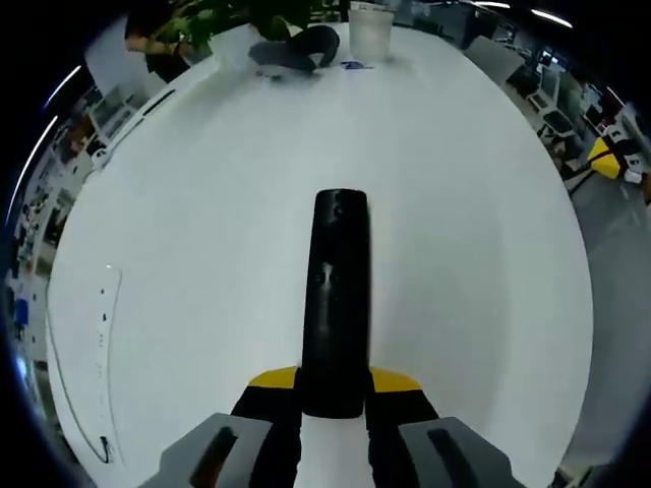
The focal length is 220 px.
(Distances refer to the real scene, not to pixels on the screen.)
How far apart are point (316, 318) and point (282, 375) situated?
3.8 cm

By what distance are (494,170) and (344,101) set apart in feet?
0.69

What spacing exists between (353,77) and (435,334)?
0.38 m

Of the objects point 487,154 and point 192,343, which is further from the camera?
point 487,154

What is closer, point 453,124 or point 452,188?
point 452,188

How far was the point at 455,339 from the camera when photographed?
13.4 centimetres

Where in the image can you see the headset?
(295, 53)

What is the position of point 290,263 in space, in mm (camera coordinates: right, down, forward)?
(-34, 3, 157)

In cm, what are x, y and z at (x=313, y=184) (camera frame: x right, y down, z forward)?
(-2.0, -6.6, 18.1)

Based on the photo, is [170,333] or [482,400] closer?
[482,400]

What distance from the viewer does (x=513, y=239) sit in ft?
0.52

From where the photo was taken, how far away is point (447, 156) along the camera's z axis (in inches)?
7.58

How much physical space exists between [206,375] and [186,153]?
0.891ft

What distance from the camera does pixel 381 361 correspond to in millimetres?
132

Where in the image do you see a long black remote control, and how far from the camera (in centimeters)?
(336, 295), 12.0 centimeters

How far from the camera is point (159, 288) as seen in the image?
153mm

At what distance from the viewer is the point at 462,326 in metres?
0.14

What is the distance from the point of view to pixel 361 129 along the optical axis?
206 mm

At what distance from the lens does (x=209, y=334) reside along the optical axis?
0.14 metres

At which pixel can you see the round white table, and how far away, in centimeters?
(203, 203), 18.0 centimeters
